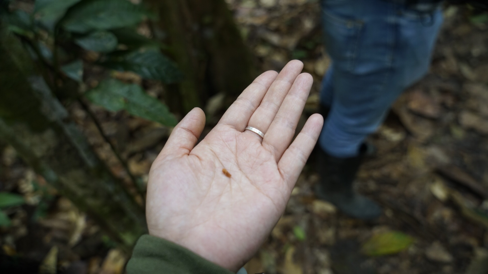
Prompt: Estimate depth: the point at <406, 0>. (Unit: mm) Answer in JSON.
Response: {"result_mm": 575}

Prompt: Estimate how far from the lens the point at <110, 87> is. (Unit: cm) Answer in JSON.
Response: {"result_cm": 52.1}

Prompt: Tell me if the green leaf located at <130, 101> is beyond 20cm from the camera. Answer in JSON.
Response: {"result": true}

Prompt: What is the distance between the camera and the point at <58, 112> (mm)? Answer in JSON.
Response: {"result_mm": 535}

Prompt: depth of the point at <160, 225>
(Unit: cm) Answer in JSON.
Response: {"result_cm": 47.3}

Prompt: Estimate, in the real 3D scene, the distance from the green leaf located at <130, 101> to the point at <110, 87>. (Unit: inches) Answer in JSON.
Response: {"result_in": 1.5}

